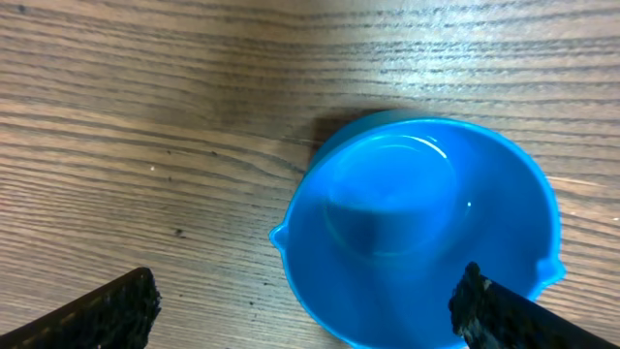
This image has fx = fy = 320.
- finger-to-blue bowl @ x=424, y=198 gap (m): 0.075
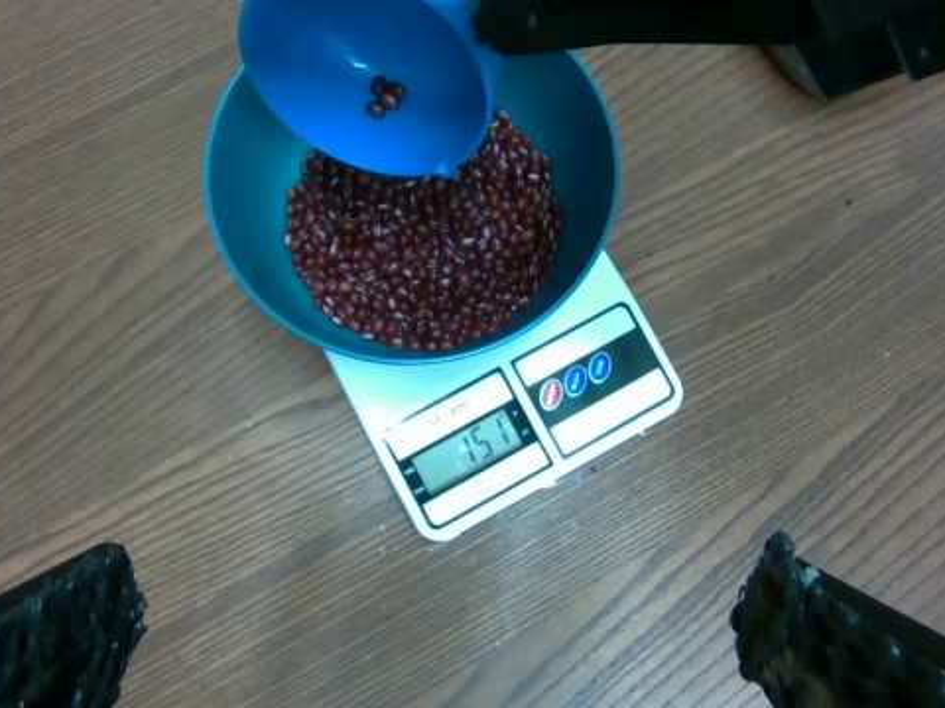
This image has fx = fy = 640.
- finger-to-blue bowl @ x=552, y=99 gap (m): 0.255
